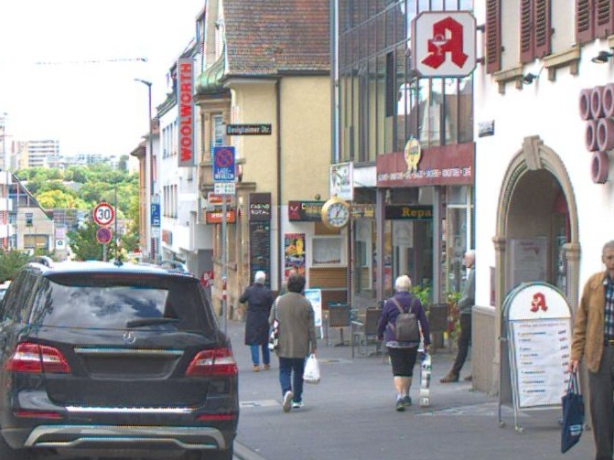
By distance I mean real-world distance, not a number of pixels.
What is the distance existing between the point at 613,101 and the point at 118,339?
235 inches

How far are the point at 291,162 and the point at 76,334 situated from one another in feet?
116

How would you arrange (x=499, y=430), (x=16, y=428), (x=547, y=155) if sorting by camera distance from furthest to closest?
(x=547, y=155)
(x=499, y=430)
(x=16, y=428)

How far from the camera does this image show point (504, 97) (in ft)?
61.4

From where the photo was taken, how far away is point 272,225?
45.9m

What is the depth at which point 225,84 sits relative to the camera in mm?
47021

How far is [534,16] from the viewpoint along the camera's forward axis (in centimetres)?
1721

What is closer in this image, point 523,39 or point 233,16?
point 523,39

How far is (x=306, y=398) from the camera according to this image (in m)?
18.4

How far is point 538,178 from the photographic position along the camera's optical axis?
58.9 feet

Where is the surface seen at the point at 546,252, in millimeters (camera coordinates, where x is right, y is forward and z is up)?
(2894, 18453, -269)

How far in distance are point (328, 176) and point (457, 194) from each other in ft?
56.7

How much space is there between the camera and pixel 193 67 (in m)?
57.7

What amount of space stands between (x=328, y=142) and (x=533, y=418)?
3039cm

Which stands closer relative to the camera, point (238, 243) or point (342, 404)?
point (342, 404)

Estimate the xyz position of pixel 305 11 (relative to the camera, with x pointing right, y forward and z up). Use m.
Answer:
(-0.09, 47.44, 6.59)

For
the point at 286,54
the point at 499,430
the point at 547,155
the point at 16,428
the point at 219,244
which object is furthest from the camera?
the point at 219,244

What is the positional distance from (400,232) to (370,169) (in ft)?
6.37

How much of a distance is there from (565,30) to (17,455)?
8.35 metres

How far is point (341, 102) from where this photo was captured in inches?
1824

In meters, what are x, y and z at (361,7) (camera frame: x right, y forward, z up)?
(1.43, 40.36, 5.68)

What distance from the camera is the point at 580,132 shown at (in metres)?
15.8
